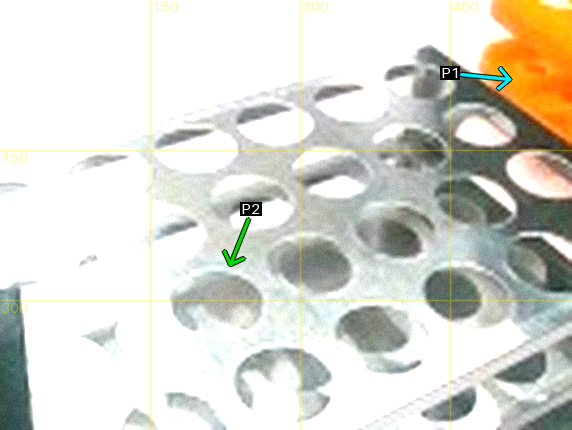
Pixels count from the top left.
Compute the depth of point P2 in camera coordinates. 19.4 cm.
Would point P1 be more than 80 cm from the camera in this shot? No.
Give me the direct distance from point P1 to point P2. 21.1 cm.
